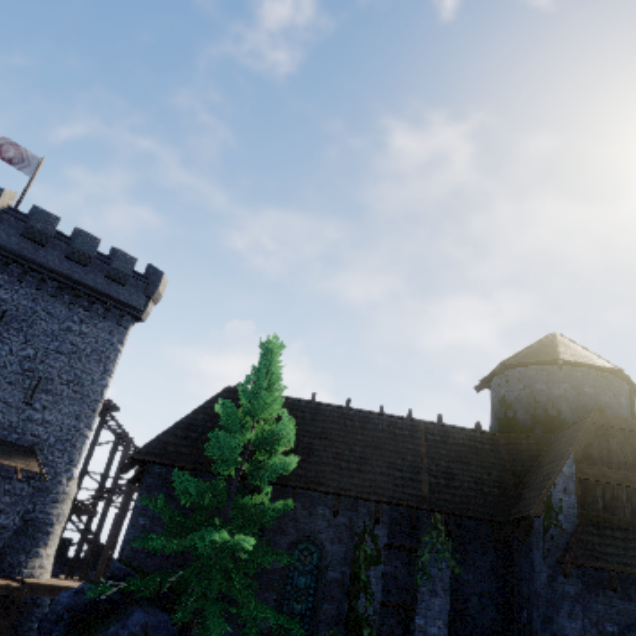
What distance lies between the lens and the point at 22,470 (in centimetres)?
3152

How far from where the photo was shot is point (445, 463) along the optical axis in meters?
20.8

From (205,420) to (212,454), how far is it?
4715 mm

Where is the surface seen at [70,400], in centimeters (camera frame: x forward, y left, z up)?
(3352, 1335, -418)

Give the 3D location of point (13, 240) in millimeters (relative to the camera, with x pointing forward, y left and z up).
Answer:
(31544, 16149, 4331)

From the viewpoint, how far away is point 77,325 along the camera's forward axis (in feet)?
112

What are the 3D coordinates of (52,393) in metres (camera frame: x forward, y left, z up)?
(32.88, 14.05, -3.71)

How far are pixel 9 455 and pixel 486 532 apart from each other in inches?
920

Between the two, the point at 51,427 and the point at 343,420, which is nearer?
the point at 343,420

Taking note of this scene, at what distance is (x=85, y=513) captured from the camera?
115 feet

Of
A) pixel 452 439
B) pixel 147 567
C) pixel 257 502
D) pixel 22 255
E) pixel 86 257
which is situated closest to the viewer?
pixel 257 502

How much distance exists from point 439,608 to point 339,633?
305 centimetres

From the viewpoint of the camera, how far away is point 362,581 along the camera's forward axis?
18.7 metres

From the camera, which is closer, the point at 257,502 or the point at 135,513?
the point at 257,502

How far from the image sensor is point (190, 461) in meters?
19.6

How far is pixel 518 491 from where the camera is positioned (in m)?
19.9

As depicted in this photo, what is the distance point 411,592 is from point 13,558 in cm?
2111

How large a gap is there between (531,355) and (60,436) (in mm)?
24697

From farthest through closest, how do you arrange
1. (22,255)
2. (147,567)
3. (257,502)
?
(22,255) > (147,567) > (257,502)

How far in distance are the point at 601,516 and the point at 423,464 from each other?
18.9 feet

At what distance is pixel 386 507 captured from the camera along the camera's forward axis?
63.8ft

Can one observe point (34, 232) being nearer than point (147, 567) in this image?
No

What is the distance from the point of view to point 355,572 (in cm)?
1880
